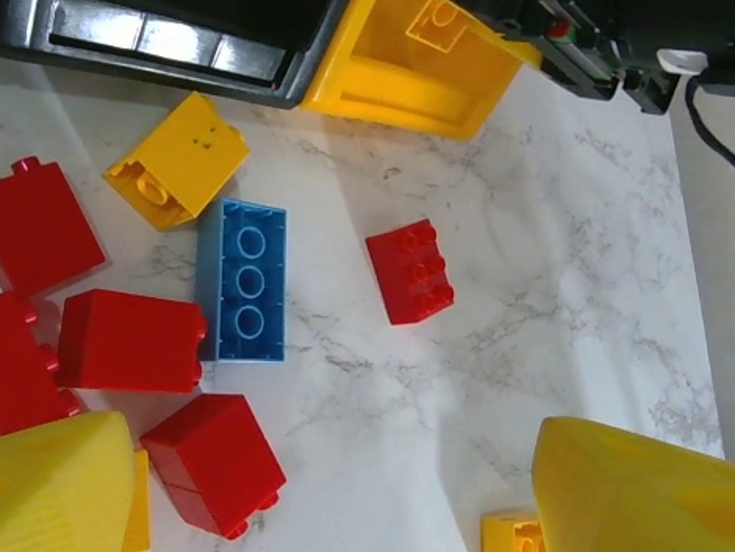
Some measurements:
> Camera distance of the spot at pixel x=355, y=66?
Approximately 264 mm.
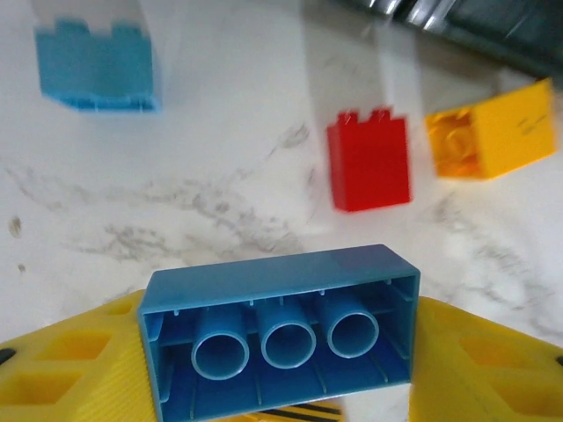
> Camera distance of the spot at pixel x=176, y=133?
Approximately 140 mm.
